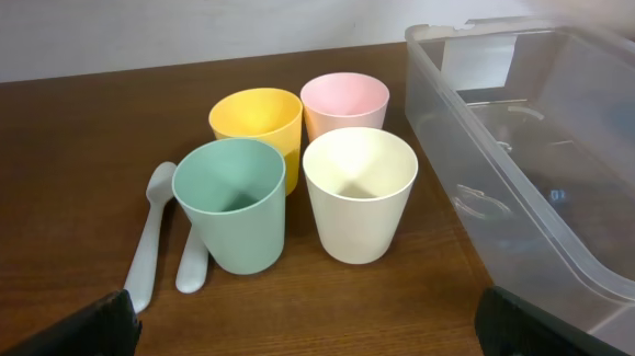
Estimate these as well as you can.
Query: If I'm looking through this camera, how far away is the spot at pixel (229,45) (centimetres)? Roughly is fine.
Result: 57cm
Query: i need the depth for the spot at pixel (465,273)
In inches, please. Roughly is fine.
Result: 10in
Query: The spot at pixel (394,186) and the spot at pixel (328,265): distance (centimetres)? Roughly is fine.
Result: 8cm
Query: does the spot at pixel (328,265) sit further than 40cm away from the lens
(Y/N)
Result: N
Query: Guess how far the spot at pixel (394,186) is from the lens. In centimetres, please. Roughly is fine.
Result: 26cm
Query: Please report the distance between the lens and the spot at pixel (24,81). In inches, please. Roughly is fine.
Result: 22in
